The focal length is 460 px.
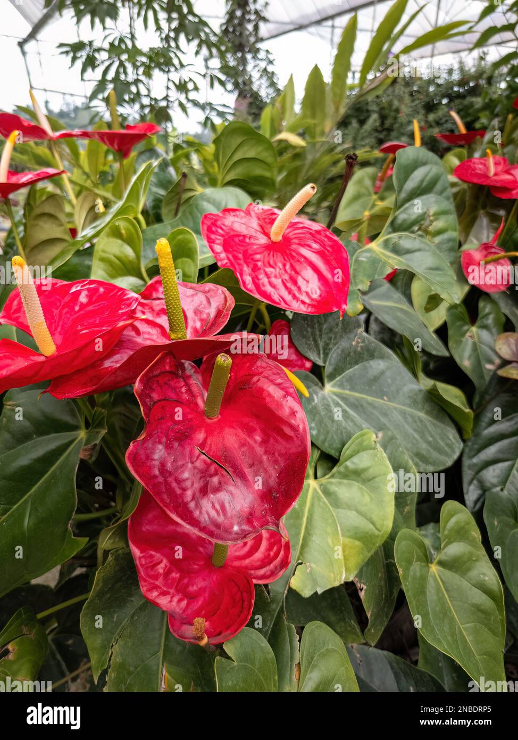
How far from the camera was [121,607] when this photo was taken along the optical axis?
1.27 ft

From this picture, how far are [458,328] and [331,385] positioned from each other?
26cm

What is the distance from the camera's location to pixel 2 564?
373 millimetres

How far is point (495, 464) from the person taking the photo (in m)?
0.62

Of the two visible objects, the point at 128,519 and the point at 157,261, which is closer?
the point at 128,519

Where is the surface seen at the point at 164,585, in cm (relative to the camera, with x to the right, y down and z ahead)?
(-7, 15, 32)

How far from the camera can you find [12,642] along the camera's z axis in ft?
1.45

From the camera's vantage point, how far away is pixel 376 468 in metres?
0.43

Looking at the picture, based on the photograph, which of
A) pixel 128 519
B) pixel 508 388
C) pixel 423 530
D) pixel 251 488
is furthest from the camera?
pixel 508 388

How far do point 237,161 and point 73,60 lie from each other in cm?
79

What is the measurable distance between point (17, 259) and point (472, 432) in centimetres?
58

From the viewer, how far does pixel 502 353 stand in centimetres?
63

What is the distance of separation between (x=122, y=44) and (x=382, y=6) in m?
7.32

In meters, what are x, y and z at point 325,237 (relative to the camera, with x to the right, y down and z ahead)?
(0.06, -0.12, 0.41)

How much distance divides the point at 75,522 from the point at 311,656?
301mm

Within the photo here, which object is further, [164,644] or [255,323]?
[255,323]

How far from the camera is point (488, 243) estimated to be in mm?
733

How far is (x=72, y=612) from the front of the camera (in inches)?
22.9

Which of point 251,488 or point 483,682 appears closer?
point 251,488

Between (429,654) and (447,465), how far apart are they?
0.71 feet

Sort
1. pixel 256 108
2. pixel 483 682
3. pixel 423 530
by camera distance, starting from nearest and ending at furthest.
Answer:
pixel 483 682, pixel 423 530, pixel 256 108

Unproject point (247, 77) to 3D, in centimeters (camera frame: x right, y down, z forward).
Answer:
(-4, -93, 147)

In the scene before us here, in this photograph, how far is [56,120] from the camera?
0.91 m
